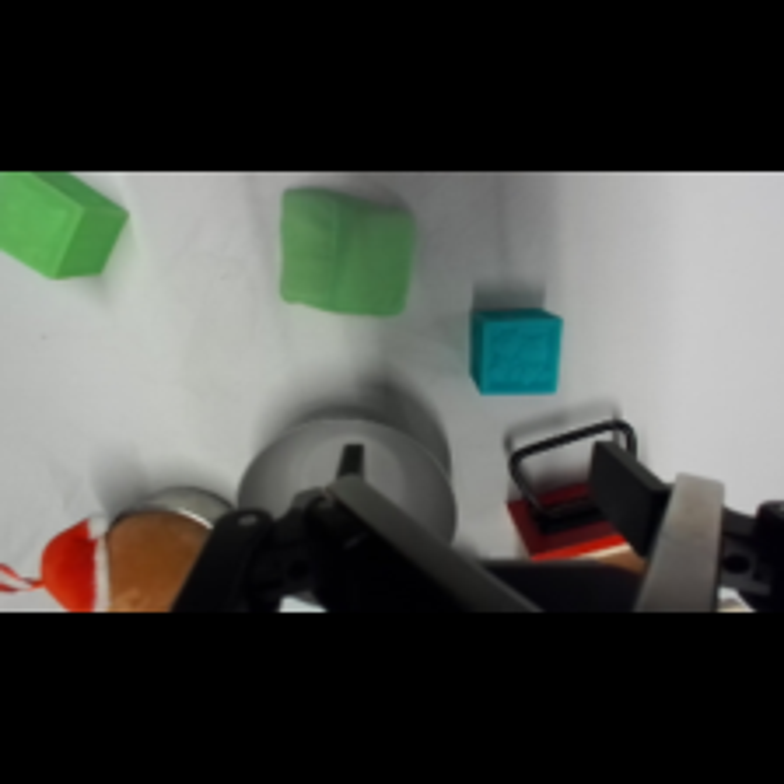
Does the blue cube have a width larger than 3 centimetres? Return a boolean.
Answer:
true
